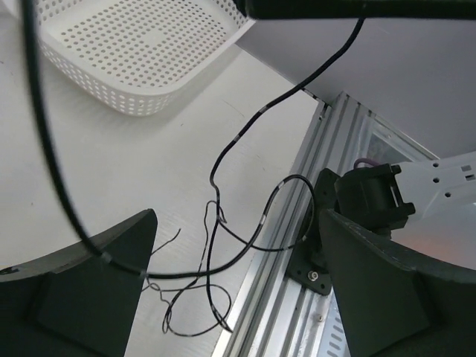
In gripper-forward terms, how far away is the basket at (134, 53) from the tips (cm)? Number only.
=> 36.1
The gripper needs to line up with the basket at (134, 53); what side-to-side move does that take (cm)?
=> 14.4 to the left
